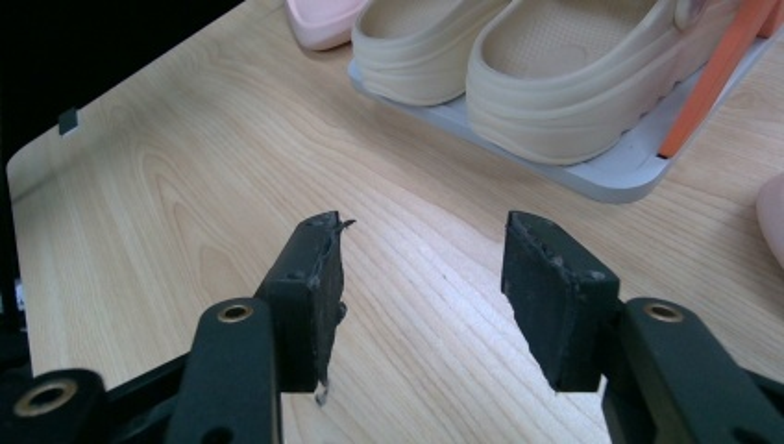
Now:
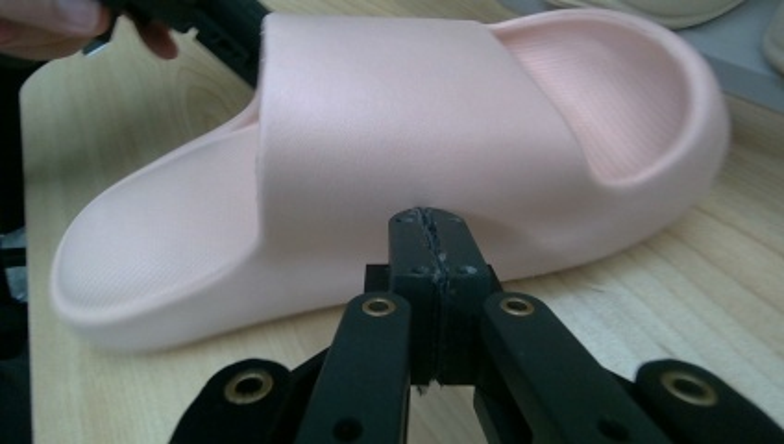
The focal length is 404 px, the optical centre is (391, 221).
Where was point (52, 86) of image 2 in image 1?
[35, 160]
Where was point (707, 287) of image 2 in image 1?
[436, 246]
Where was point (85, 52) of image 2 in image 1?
[62, 133]
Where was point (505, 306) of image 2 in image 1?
on the gripper
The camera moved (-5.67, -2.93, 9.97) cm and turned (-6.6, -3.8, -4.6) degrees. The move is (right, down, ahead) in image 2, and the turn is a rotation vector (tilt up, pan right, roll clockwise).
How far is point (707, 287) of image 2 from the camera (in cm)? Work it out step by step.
Match in image 1: (436, 246)
Lens distortion: small
Without the rotation = (436, 246) rotated by (6.6, 3.8, 4.6) degrees = (463, 204)
Parallax in x = 463 - 707 = -244 px
Pixels from centre = 463 - 391 = 72 px
Depth = (focal length × move right - pixels from centre × move ahead) / parallax = (404 × (-5.67) - 72 × 9.97) / (-244) = (-2290.68 - 717.84) / (-244) = -3008.52 / (-244) = 12.3 cm
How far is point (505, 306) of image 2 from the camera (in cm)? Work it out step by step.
Match in image 1: it moves with the camera, so can't triangulate
Depth by eye ≈ 7.2 cm
